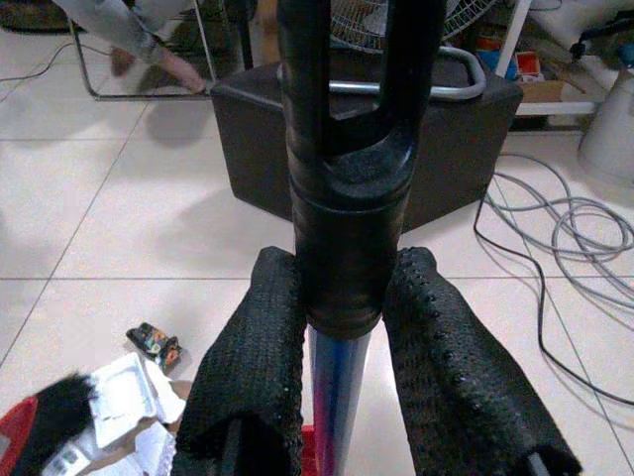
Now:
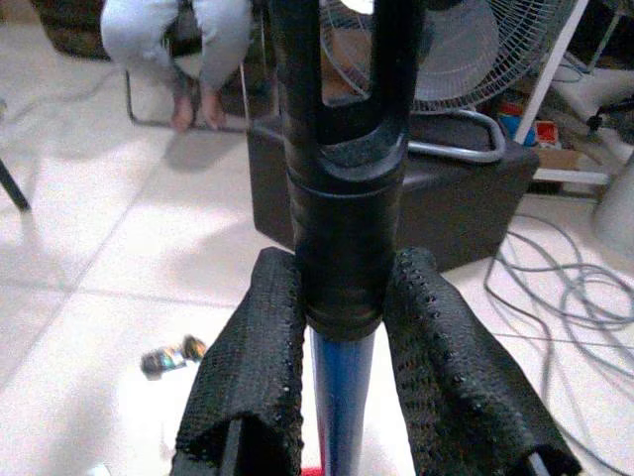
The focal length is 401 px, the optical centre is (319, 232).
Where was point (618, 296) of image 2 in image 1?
[608, 226]
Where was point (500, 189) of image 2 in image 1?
[483, 128]
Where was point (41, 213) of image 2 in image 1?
[7, 205]
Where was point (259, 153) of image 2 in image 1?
[225, 115]
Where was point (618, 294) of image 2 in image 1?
[608, 224]
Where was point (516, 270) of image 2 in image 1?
[505, 211]
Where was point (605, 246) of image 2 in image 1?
[593, 177]
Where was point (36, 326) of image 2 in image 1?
[16, 321]
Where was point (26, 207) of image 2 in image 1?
out of view
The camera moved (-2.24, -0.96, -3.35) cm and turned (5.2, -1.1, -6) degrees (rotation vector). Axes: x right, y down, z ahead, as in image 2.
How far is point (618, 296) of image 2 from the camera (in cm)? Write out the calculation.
Match in image 1: (608, 226)
Lens distortion: small
Corrected for the turn = (608, 226) rotated by (-5.2, 1.1, 6) degrees = (619, 294)
Parallax in y = 294 − 296 = -2 px, too small to triangulate
Depth ≈ 96.0 cm
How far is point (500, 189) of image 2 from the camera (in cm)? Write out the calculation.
Match in image 1: (483, 128)
Lens distortion: small
Corrected for the turn = (483, 128) rotated by (-5.2, 1.1, 6) degrees = (497, 183)
Parallax in y = 183 − 189 = -6 px, too small to triangulate
Depth ≈ 86.7 cm
